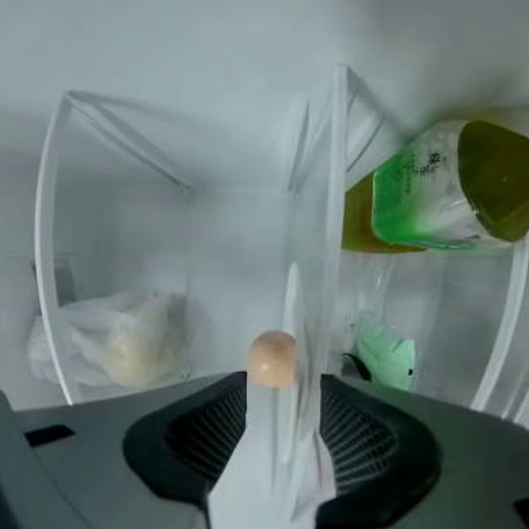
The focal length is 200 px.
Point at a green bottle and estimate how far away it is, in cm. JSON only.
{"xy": [467, 187], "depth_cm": 9.1}
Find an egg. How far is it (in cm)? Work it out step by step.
Location: (271, 360)
Edges: (271, 331), (271, 387)
Apparent span = 387 - 331 = 56 px
True span ≈ 3.6 cm
Depth = focal length × true span / apparent span = 200 × 3.6 / 56 = 12.9 cm
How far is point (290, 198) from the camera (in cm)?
37.1
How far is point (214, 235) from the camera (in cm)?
37.5
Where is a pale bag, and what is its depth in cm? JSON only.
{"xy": [118, 343], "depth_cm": 22.4}
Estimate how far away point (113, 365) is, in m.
0.222
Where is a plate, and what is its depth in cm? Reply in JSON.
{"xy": [292, 376], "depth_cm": 12.3}
